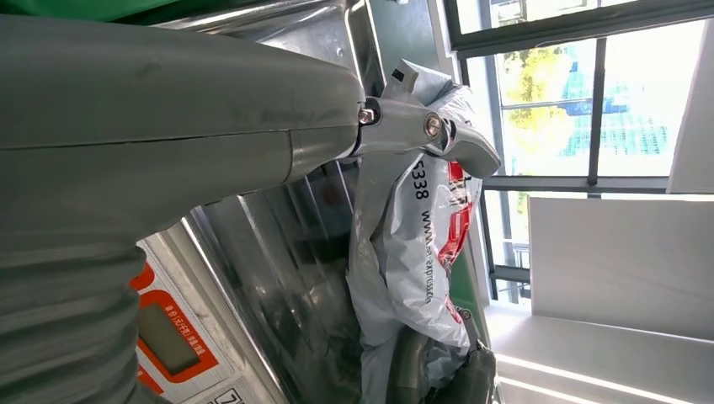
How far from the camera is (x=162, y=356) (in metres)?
0.196

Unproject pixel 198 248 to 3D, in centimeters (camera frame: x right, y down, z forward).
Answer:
(-8.3, 2.3, 18.6)

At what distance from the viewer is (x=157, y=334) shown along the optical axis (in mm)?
189

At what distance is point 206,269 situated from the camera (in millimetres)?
192

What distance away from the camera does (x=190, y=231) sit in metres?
0.181

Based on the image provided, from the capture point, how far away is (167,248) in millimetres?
178

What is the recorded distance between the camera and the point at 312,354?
0.906ft

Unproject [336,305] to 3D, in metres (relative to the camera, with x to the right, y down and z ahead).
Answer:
(-0.020, 0.085, 0.303)

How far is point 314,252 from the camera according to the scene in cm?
27.7

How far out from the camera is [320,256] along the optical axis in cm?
28.3
